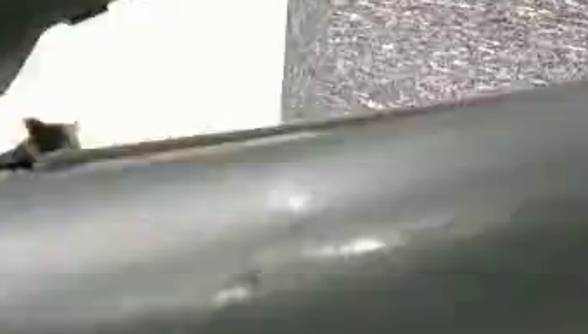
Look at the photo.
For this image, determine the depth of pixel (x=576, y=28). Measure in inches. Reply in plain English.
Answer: The camera is separated from pixel (x=576, y=28) by 27.3 inches.
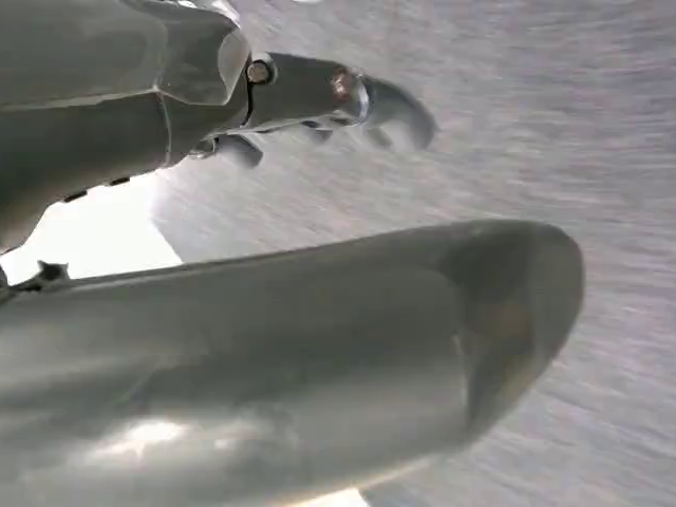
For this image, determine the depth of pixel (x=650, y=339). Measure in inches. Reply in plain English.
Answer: The camera is separated from pixel (x=650, y=339) by 22.2 inches.
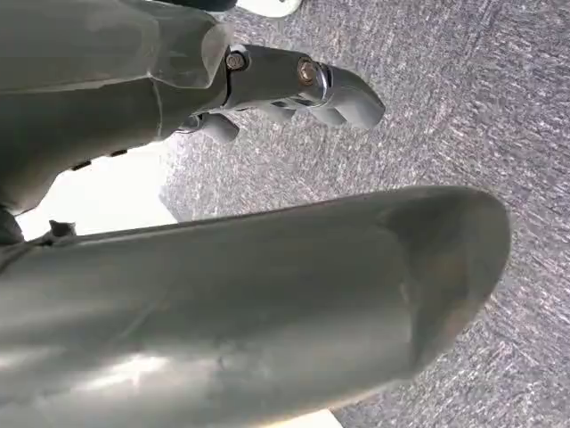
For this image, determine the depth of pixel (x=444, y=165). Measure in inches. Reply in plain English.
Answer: The camera is separated from pixel (x=444, y=165) by 25.7 inches.
